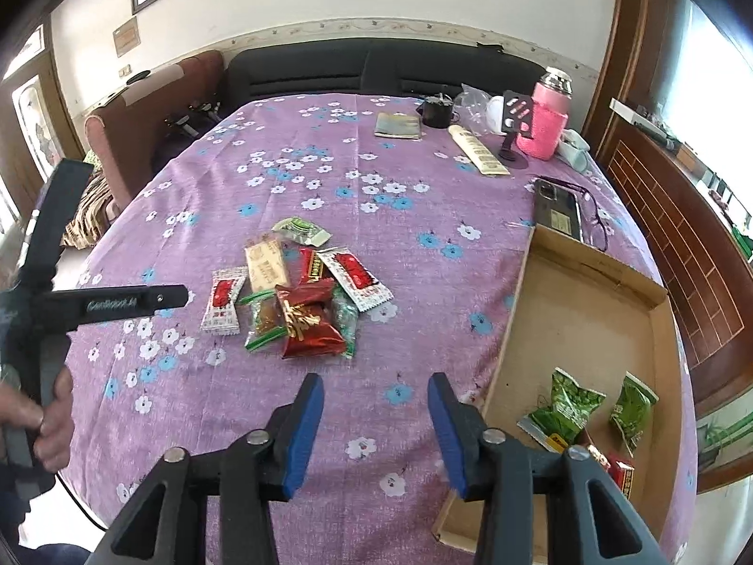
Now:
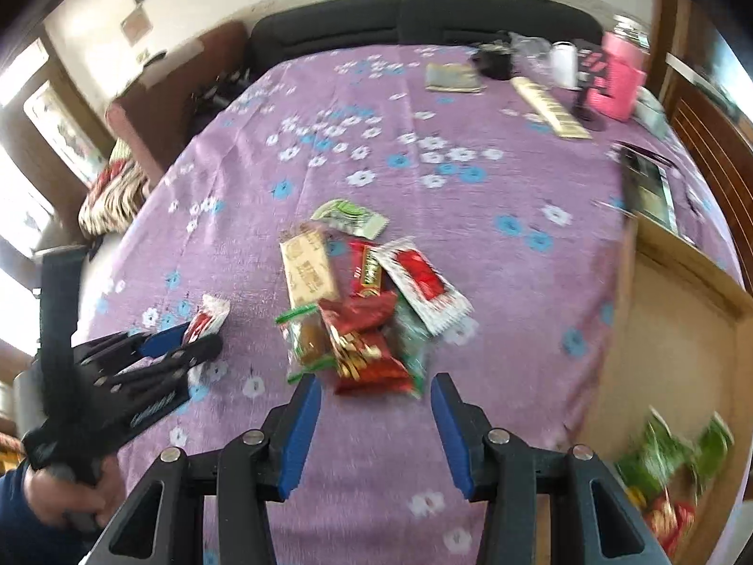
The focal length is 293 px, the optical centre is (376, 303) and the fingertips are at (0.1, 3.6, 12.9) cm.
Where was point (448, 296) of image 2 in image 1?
[374, 287]
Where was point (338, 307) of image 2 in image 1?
[290, 289]
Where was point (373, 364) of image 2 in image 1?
[315, 328]
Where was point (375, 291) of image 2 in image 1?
[318, 279]
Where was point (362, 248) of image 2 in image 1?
[310, 252]
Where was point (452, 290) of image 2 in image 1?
[378, 283]
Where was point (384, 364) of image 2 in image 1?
[323, 330]
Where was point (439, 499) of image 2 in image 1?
[372, 444]
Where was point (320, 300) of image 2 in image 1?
[275, 286]
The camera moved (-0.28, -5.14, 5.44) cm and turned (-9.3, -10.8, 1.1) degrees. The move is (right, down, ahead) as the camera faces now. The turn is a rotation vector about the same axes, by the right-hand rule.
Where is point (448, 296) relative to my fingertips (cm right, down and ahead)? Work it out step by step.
Match in image 1: (374, 287)
Lens distortion: small
With the camera's turn undone = (374, 287) rotated by (9.3, 10.8, -1.1) degrees = (430, 237)
Shift in y = 237 - 296 = -59 px
Pixels from centre = 237 - 303 = -66 px
Depth = (focal length * move down - pixels from centre * move ahead) / shift = (293 * (-5.14) - (-66) * 5.44) / (-59) = (-1506.02 - (-359.04)) / (-59) = -1146.98 / (-59) = 19.4 cm
Right of the camera = (x - centre x) * depth / focal length = (448 - 376) * 19.4 / 293 = 4.8 cm
Down from the camera = (y - centre y) * depth / focal length = (296 - 303) * 19.4 / 293 = -0.5 cm
Offset = (right, down, depth) - fingertips = (4.8, -0.5, 19.4) - (0.1, 3.6, 12.9) = (4.7, -4.1, 6.5) cm
If I closed now, would that point be between the fingertips? no
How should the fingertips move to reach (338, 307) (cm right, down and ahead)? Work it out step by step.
Match in image 1: (290, 289)
Lens distortion: small
With the camera's turn undone = (290, 289) rotated by (9.3, 10.8, -1.1) degrees = (346, 243)
Shift in y = 243 - 307 = -64 px
Pixels from centre = 243 - 303 = -60 px
Depth = (focal length * move down - pixels from centre * move ahead) / shift = (293 * (-5.14) - (-60) * 5.44) / (-64) = (-1506.02 - (-326.4)) / (-64) = -1179.62 / (-64) = 18.4 cm
Right of the camera = (x - centre x) * depth / focal length = (338 - 376) * 18.4 / 293 = -2.4 cm
Down from the camera = (y - centre y) * depth / focal length = (307 - 303) * 18.4 / 293 = 0.3 cm
Offset = (right, down, depth) - fingertips = (-2.4, 0.3, 18.4) - (0.1, 3.6, 12.9) = (-2.5, -3.3, 5.5) cm
If I closed now, would that point be between the fingertips? no
